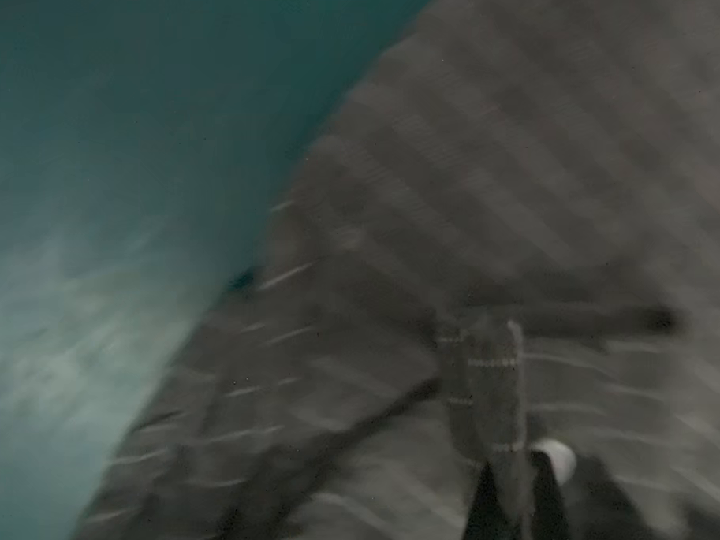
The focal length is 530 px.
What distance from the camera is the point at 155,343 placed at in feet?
0.389

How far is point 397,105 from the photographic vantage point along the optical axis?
10.8 cm

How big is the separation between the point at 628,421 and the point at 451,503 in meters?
0.047

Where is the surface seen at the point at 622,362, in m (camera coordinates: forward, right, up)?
(0.121, 0.064, -0.022)

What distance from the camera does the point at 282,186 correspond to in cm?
11.2

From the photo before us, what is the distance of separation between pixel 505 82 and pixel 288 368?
0.071m

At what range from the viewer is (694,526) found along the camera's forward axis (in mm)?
137

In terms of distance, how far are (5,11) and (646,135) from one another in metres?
0.123

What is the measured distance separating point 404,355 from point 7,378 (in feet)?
0.230

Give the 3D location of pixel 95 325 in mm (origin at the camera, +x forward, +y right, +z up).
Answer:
(117, -46, -8)

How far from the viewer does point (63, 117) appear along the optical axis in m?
0.108

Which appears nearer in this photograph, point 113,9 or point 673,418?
point 113,9

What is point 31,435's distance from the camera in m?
0.122

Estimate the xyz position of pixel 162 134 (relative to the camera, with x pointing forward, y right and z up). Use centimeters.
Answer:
(10.9, -3.4, 2.4)

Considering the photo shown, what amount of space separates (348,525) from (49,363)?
0.064m

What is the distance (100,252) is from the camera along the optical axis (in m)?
0.114

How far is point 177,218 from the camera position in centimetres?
11.3

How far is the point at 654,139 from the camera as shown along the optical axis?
0.110 metres
